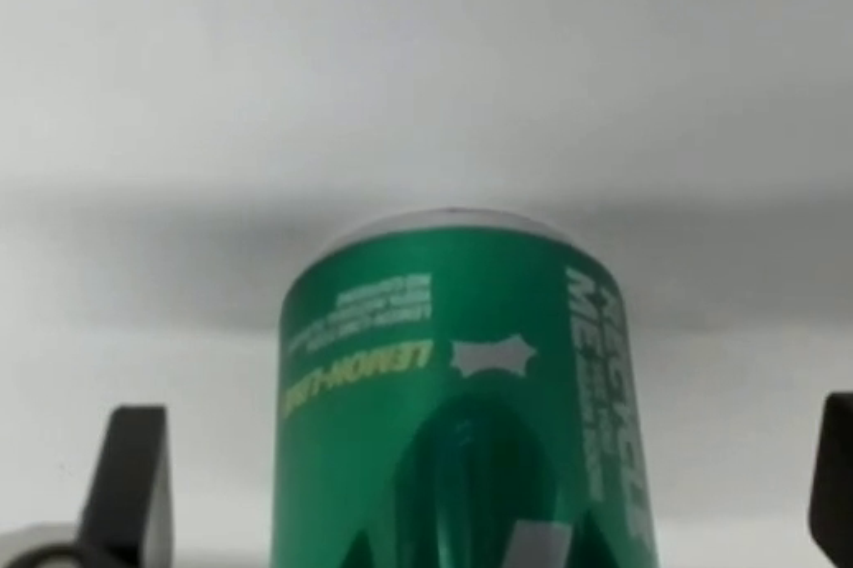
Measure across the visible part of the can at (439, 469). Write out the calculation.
Physical size: about 5.7 cm
Edges: (274, 483), (642, 452)
Size in pixels = sqrt((642 - 274)^2 + (483 - 452)^2) = 369 px
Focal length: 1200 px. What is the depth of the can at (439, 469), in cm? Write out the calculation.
Depth = focal length * physical size / size in pixels = 1200 * 5.7 / 369 = 18.5 cm
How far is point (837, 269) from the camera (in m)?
0.20
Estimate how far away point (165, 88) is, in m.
0.17
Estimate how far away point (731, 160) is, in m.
0.18
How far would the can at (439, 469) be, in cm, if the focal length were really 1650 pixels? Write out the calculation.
Depth = focal length * physical size / size in pixels = 1650 * 5.7 / 369 = 25.5 cm
